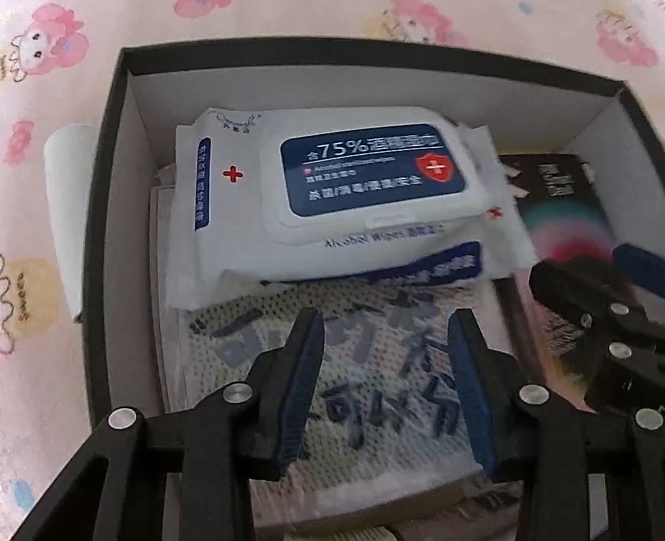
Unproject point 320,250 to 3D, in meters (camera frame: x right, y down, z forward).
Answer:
(-0.004, -0.008, 0.149)

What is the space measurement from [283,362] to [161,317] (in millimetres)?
99

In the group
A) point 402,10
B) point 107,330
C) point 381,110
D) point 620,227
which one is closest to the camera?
point 107,330

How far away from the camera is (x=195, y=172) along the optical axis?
16.6 centimetres

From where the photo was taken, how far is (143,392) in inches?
5.43

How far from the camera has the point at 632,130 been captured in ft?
0.631

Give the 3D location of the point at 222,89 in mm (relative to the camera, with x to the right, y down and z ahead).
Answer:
(-52, -80, 162)

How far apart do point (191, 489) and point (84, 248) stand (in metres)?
0.083

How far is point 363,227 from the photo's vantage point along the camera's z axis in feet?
0.496

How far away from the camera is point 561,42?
27.7cm

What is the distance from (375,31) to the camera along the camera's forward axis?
27.4cm

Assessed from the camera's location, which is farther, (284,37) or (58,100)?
(58,100)

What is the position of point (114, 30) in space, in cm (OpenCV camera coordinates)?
(-17.1, -16.8, 22.3)

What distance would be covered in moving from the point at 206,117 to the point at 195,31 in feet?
0.419

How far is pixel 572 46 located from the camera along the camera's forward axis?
27.5 centimetres

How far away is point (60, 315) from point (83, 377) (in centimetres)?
3.5

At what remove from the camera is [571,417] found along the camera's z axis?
66mm

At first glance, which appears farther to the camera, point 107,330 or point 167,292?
point 167,292

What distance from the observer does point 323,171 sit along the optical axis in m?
0.160

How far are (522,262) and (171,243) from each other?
0.163m

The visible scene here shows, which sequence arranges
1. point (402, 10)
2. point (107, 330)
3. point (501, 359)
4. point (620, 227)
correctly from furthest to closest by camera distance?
1. point (402, 10)
2. point (620, 227)
3. point (107, 330)
4. point (501, 359)

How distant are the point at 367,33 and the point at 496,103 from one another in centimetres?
13.8

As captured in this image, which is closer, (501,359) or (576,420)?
(576,420)
